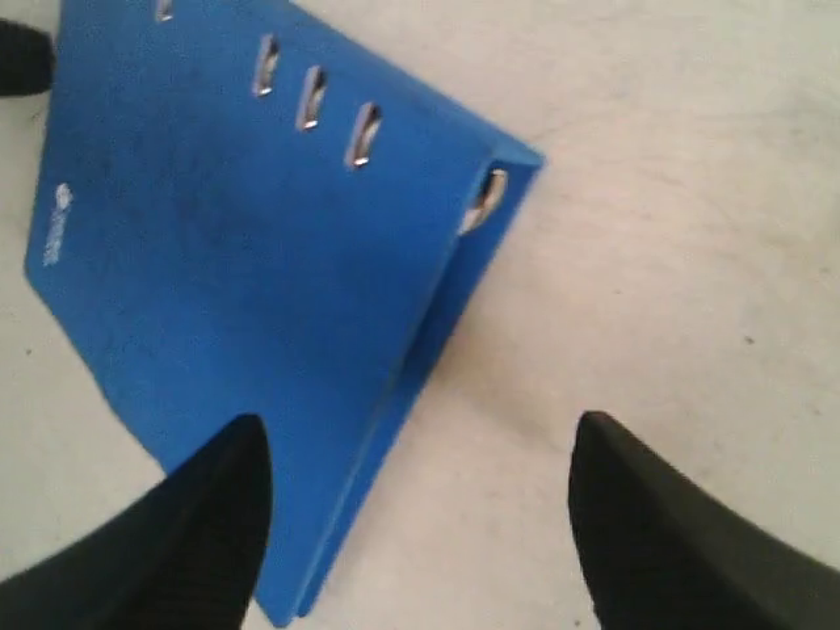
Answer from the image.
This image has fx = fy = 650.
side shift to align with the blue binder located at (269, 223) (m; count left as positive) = 0.036
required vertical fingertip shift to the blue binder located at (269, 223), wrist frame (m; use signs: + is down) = -0.030
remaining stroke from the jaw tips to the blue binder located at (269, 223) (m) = 0.057
